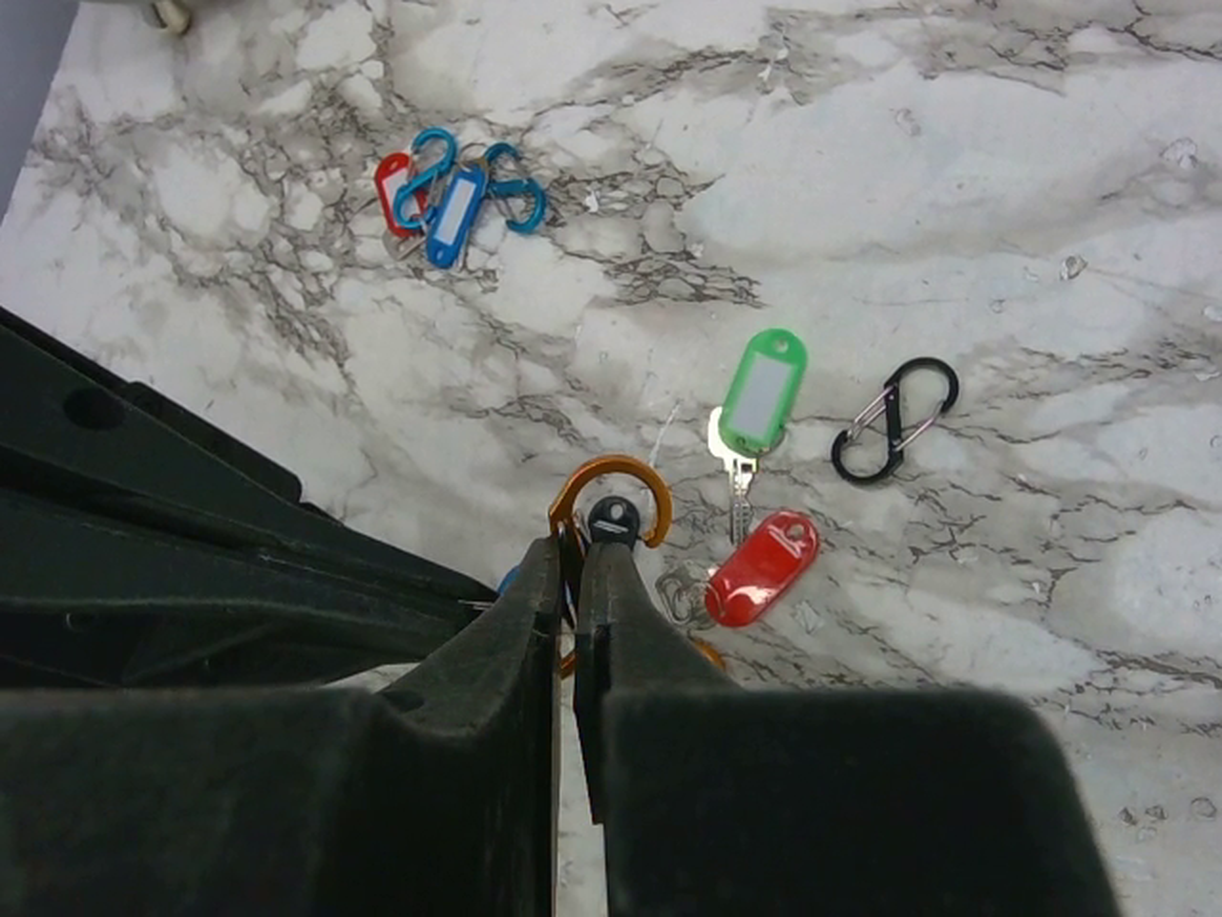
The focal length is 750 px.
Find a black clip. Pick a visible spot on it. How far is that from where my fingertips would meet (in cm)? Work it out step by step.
Where the fingertips would meet: pixel (580, 554), depth ≈ 14.9 cm
Black clip: pixel (888, 402), depth ≈ 25.8 cm
Forward = object depth - fingertip depth = 25.8 - 14.9 = 10.9 cm
Right of the fingertips ≈ 10.1 cm
Down from the fingertips ≈ -3.9 cm
Straight-line distance = sqrt(forward^2 + right^2 + down^2) = sqrt(10.9^2 + 10.1^2 + (-3.9)^2) = 15.4 cm
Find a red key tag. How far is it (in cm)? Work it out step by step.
Position in the image: (774, 554)
Edge pixels: (712, 617), (809, 520)
Size in the image = sqrt((809 - 712)^2 + (617 - 520)^2) = 137 px
True size ≈ 4.9 cm
Distance from the camera = focal length * true size / size in the image = 750 * 4.9 / 137 = 26.8 cm
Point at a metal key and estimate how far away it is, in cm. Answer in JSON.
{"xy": [739, 469], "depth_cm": 28.0}
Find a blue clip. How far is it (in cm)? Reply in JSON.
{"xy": [434, 172], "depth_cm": 35.5}
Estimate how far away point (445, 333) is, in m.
0.347
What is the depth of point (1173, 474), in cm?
22.5
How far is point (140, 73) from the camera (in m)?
0.478
